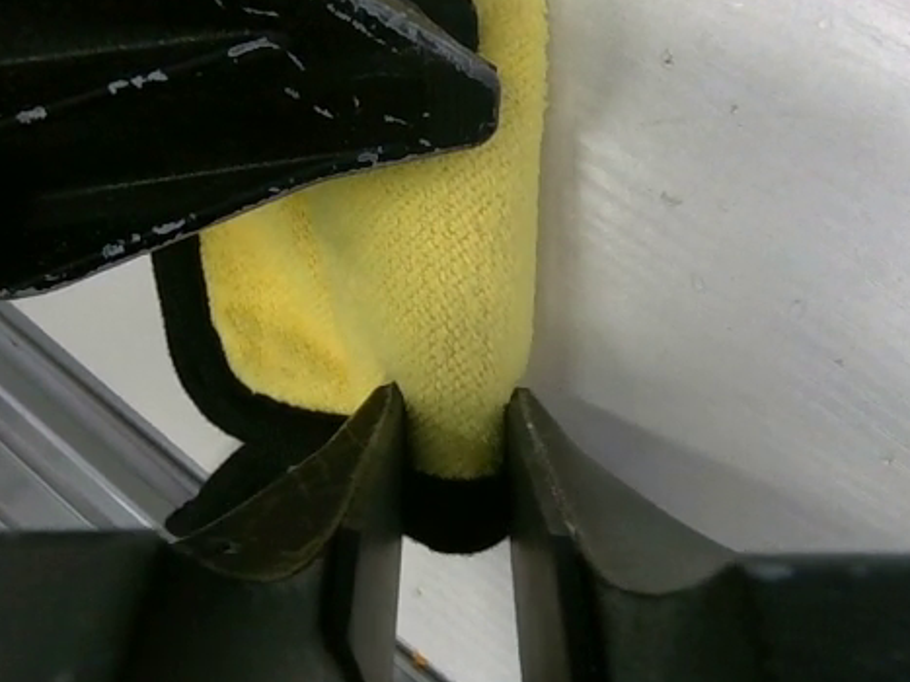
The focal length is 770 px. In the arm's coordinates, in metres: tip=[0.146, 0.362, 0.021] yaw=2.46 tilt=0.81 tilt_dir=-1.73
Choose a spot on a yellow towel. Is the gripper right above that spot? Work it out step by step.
Yellow towel: pixel (367, 281)
Going straight down, the gripper lands at: (456, 406)
Error right in the picture ~ -0.012 m
Error up in the picture ~ 0.025 m
Picture right, in the arm's axes = (cos(yaw), sin(yaw)) = (cos(2.46), sin(2.46)) = (-0.777, 0.630)
Picture up, in the arm's axes = (-sin(yaw), cos(yaw)) = (-0.630, -0.777)
Move = error right * picture right + error up * picture up = -0.012 * (-0.777, 0.630) + 0.025 * (-0.630, -0.777) = (-0.006, -0.027) m
Target = tip + move = (0.146, 0.362) + (-0.006, -0.027) = (0.140, 0.335) m
Length of the move = sqrt((-0.006)**2 + (-0.027)**2) = 0.028 m
Lined up (within 0.02 m)? 0.028 >= 0.02, so no
